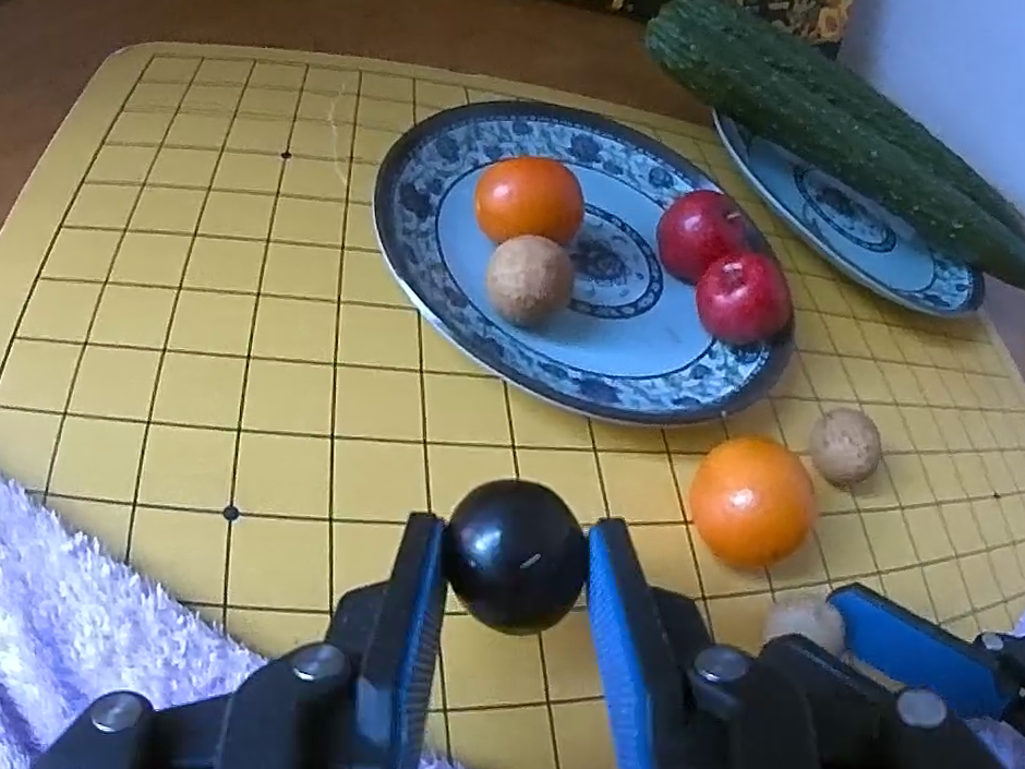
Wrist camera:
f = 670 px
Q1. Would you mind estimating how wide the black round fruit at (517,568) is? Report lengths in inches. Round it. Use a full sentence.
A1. The real width of the black round fruit at (517,568) is roughly 1in.

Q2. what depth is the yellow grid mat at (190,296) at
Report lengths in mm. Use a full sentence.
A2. From the viewpoint of this photo, the yellow grid mat at (190,296) is 175mm away.

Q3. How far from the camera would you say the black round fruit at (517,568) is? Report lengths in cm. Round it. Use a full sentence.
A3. Looking through the camera, the black round fruit at (517,568) is about 11cm away.

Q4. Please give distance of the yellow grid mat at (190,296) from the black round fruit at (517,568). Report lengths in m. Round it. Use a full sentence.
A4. The yellow grid mat at (190,296) and the black round fruit at (517,568) are 0.12m apart.

